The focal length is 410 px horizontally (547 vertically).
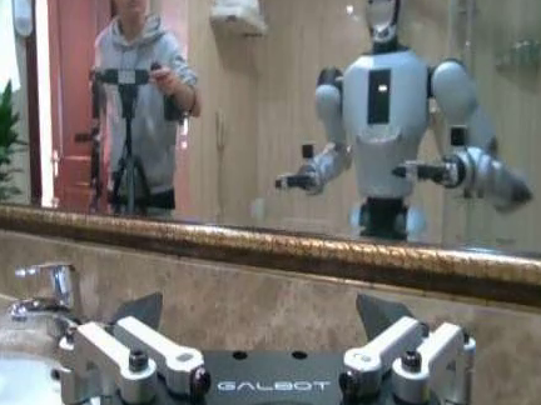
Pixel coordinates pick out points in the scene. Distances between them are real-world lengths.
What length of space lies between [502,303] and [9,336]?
0.86 m

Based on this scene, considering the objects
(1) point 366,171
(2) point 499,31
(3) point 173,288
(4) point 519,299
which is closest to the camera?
(4) point 519,299

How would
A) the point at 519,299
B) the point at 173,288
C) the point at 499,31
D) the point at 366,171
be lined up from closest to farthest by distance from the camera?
the point at 519,299, the point at 173,288, the point at 366,171, the point at 499,31

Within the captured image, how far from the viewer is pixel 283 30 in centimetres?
315.4

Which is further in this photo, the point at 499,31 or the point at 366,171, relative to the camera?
the point at 499,31

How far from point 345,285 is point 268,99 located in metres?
2.68

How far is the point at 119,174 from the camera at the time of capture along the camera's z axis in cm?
174.7

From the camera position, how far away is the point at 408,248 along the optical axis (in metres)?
0.58

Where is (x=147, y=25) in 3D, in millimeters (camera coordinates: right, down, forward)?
(-560, -600, 1778)

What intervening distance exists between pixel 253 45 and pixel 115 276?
2.54 m

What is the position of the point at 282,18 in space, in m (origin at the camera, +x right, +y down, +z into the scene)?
(0.086, -1.081, 3.151)

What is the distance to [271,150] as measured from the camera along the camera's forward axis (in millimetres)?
3220

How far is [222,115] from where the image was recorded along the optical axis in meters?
2.74

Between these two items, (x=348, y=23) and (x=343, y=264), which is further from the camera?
(x=348, y=23)

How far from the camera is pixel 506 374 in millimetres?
556

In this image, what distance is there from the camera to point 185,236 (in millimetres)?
726

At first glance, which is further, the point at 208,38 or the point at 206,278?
the point at 208,38

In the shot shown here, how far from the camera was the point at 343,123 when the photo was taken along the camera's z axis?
1516 mm

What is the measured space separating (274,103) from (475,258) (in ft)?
9.00

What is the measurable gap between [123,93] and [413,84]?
1158 millimetres

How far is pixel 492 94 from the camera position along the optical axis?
2252 mm

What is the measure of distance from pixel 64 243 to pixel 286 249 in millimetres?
527

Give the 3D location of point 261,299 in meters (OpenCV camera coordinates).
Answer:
(-0.018, 0.121, 0.688)
